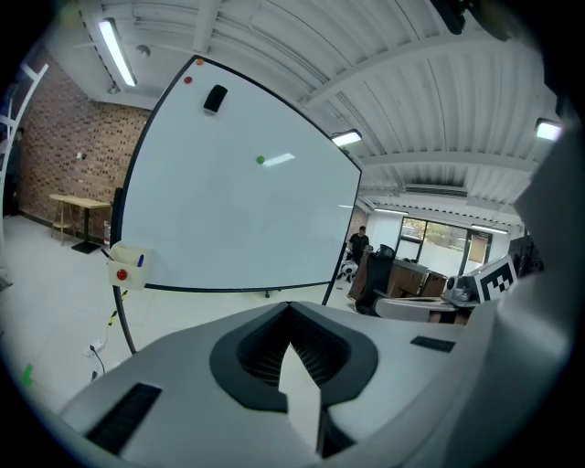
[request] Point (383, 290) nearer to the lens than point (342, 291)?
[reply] yes
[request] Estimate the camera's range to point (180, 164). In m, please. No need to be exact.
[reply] 0.4 meters
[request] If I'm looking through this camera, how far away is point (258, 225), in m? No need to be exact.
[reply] 0.6 meters
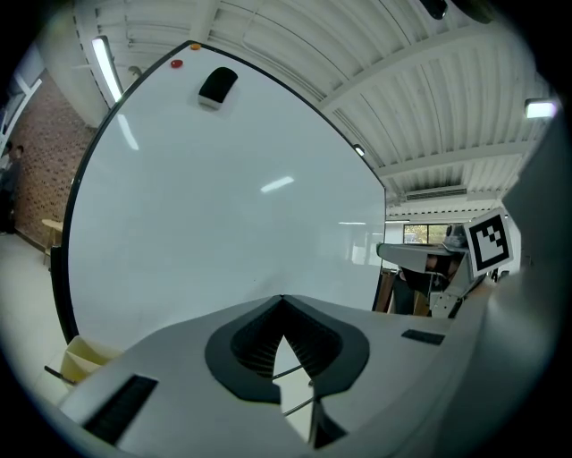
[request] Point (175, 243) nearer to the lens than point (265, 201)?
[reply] yes
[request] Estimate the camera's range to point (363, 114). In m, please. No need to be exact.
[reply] 1.3 meters
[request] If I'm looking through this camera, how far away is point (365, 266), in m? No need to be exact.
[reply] 0.6 meters
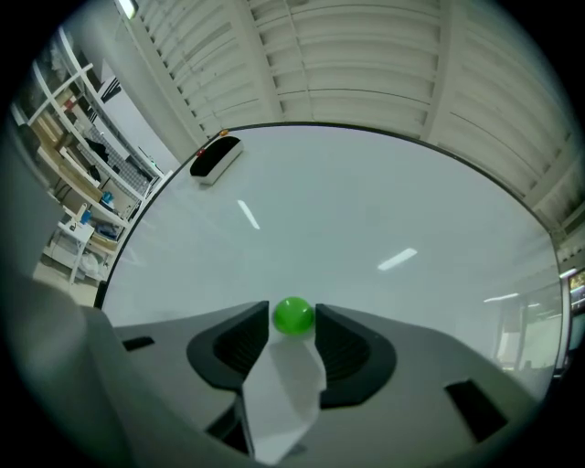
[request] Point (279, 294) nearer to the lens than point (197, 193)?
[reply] yes
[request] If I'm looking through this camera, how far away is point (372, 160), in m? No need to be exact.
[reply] 0.2 meters
